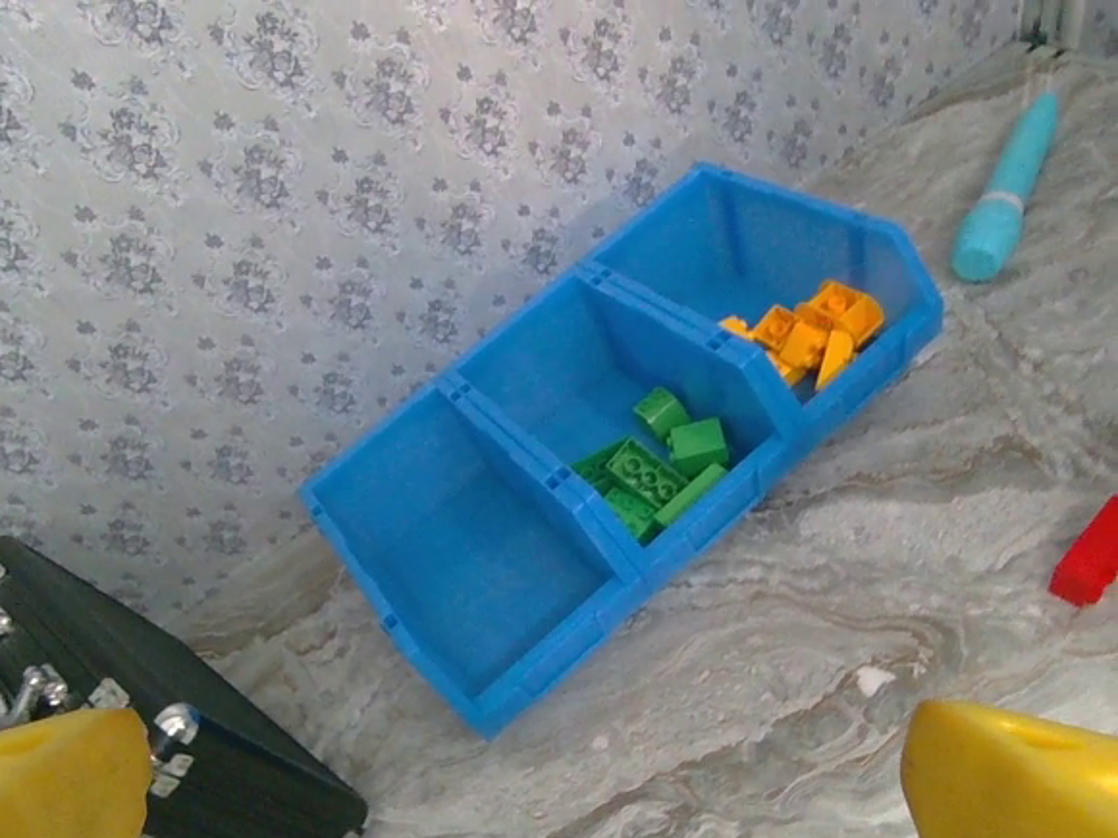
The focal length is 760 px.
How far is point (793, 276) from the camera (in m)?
0.658
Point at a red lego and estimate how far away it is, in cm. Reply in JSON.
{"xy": [1086, 569], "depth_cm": 43.3}
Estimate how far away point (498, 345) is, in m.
0.638
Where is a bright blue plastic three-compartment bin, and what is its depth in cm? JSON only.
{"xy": [498, 569], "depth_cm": 62.7}
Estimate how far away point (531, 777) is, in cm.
51.6
